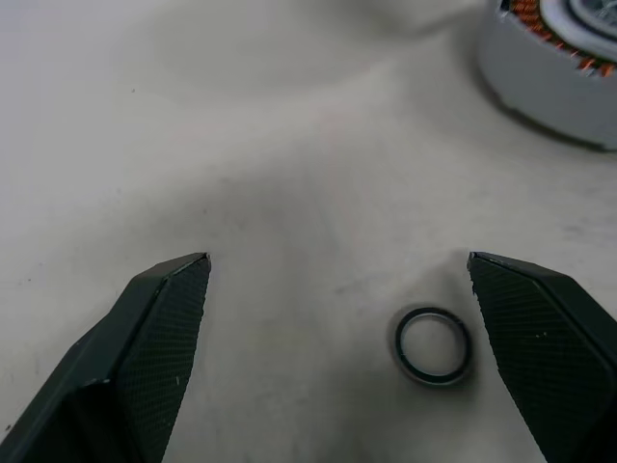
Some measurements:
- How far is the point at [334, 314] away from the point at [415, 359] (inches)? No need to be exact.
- Somewhere around 1 in.
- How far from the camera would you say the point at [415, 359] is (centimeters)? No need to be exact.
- The point at [415, 359] sits about 10 cm away.
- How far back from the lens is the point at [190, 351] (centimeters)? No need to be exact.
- That's 9 cm.
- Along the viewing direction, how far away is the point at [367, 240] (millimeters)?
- The point at [367, 240] sits about 118 mm away.
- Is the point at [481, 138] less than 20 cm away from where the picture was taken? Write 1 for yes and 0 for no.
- 1
